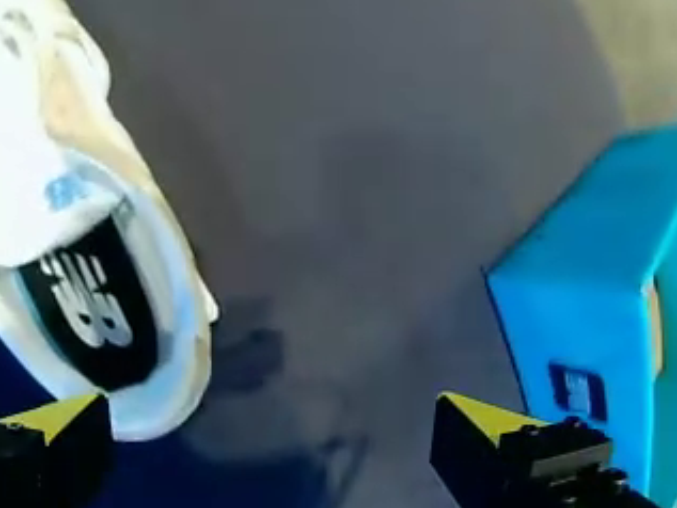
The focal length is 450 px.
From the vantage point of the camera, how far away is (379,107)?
0.982ft

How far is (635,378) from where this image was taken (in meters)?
0.253

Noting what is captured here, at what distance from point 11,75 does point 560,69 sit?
469 mm

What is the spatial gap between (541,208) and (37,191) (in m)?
0.386

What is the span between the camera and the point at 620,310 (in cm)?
24.4

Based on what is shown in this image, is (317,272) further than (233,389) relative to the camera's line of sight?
Yes

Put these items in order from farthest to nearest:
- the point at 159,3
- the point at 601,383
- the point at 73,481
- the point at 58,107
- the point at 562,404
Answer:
the point at 562,404 > the point at 601,383 > the point at 159,3 > the point at 58,107 > the point at 73,481

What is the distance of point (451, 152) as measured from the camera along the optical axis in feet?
1.083

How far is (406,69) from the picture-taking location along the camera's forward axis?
1.016ft

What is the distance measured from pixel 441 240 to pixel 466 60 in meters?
0.151

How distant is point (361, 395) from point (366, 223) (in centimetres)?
11.9

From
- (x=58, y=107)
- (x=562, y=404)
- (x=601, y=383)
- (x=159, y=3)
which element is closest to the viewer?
(x=58, y=107)

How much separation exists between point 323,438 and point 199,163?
19.9 cm

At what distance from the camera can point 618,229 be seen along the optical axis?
29.0cm

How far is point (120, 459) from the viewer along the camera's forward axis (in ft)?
0.758

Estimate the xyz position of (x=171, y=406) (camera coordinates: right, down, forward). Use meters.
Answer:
(-0.059, 0.056, 0.149)

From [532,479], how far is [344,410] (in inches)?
9.52

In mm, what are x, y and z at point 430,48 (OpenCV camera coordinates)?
(76, -158, 320)

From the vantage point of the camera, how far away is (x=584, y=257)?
290 millimetres

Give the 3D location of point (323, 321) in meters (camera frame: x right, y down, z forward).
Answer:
(-0.009, 0.043, 0.287)

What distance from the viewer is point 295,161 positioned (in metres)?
0.273

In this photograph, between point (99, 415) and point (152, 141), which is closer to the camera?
point (99, 415)

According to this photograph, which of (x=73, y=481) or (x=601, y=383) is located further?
(x=601, y=383)
